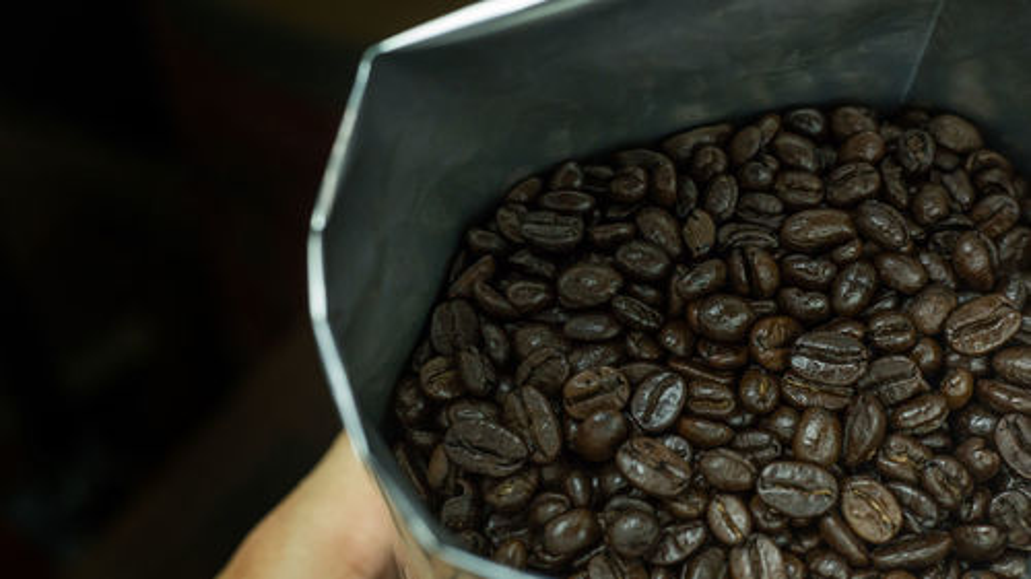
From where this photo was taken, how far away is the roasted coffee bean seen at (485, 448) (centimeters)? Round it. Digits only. 21
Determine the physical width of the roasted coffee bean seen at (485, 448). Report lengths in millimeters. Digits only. 7
